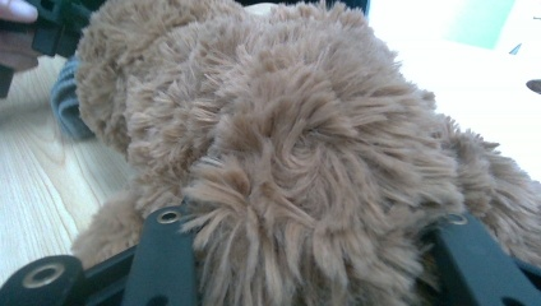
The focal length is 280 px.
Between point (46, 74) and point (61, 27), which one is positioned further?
point (46, 74)

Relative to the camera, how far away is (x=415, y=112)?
80mm

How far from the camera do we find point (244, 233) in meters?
0.067

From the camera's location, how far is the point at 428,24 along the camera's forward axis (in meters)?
1.484

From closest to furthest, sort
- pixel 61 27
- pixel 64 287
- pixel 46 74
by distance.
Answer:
1. pixel 64 287
2. pixel 61 27
3. pixel 46 74

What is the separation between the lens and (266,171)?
2.88 inches

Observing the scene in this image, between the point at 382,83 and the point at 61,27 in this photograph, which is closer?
the point at 382,83

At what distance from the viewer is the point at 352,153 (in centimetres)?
7.3

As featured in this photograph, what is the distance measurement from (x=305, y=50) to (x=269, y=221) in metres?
0.054

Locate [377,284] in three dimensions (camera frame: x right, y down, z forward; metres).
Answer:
(0.024, 0.030, 0.062)

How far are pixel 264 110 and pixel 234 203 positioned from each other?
0.027 metres

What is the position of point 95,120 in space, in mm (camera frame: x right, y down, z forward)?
(-104, -19, 163)

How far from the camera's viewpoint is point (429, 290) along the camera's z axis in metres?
0.065

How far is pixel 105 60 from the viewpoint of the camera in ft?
0.516

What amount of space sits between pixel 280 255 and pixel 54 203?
19.5cm

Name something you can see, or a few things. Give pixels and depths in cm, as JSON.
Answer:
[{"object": "grey cloth", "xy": [68, 109], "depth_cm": 22.9}]

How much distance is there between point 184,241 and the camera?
6.4cm
